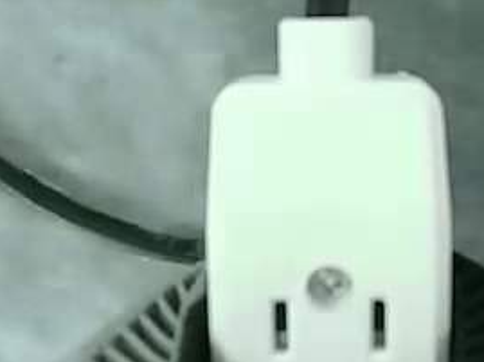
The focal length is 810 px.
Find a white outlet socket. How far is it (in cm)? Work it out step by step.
Position in the image: (326, 177)
Endpoints: (206, 244), (450, 244)
Apparent size = 450 - 206 = 244 px
Physical size ≈ 3.1 cm
Distance from the camera = focal length * physical size / apparent size = 810 * 3.1 / 244 = 10.3 cm
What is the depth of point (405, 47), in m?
0.14
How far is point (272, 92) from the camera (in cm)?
10.4
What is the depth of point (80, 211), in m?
0.15
